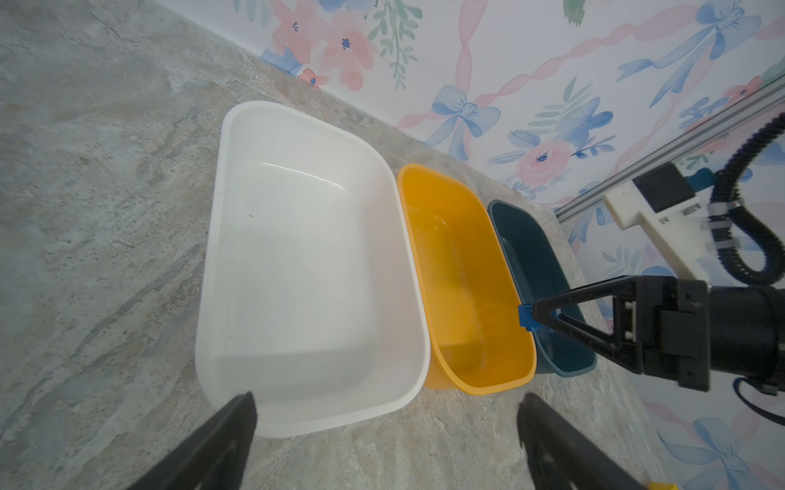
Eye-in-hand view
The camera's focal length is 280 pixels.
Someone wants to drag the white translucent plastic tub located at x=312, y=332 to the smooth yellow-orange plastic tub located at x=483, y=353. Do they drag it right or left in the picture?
right
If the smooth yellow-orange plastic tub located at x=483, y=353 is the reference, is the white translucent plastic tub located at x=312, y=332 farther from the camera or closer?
closer
